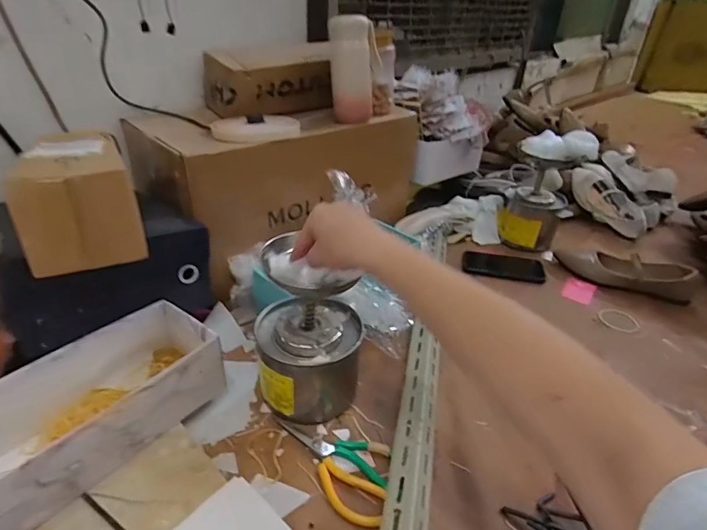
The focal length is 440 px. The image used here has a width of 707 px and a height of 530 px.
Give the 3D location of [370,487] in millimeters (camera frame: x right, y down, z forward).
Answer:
(19, 251, 501)

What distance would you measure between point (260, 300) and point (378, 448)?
11.76 inches

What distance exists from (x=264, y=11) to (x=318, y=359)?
2.497 ft

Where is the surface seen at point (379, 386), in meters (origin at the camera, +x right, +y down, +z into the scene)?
(0.039, 0.177, 0.647)

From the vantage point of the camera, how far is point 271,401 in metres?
0.587

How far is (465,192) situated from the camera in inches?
44.72

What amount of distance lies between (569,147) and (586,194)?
0.984ft

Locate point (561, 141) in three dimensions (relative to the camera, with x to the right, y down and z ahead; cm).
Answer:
(42.7, -25.4, 91.3)

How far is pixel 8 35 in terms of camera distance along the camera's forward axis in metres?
0.616

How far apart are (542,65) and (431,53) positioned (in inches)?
29.60

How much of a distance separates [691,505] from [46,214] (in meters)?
0.523

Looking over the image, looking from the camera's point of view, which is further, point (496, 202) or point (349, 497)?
point (496, 202)

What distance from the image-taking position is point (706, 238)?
37.21 inches

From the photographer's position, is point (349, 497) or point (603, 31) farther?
point (603, 31)

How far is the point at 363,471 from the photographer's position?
0.527 m

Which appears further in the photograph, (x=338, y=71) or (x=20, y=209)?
(x=338, y=71)

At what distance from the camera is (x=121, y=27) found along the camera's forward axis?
689mm

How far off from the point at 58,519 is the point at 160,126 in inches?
22.32

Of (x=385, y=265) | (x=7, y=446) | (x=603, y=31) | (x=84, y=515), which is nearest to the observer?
(x=385, y=265)

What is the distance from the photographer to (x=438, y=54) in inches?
51.41

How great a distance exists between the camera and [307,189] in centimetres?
100.2

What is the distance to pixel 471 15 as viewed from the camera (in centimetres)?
135.2

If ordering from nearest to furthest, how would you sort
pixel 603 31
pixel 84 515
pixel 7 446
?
1. pixel 84 515
2. pixel 7 446
3. pixel 603 31
